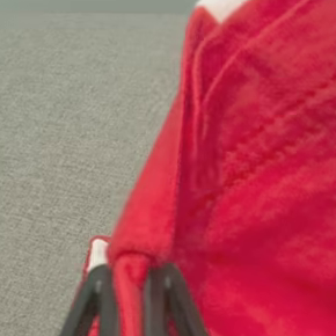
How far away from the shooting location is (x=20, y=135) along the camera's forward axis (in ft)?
1.023

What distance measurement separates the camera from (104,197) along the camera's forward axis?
263mm

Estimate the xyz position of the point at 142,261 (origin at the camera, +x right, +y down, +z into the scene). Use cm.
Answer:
(-0.4, 1.6, 9.6)

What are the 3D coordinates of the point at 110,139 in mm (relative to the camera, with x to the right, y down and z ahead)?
(-29, -14, 292)

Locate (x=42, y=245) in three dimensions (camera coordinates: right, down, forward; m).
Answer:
(-0.056, 0.035, 0.251)

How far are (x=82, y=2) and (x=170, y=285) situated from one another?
71.3 cm

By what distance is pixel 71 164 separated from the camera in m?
0.285

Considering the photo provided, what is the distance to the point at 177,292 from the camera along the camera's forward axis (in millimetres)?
90

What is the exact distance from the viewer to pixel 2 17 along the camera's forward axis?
0.436 meters

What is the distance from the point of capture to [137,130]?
0.293 meters

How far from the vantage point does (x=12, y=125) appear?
1.045 ft

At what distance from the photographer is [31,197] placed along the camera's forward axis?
0.900ft

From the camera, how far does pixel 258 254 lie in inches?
4.65
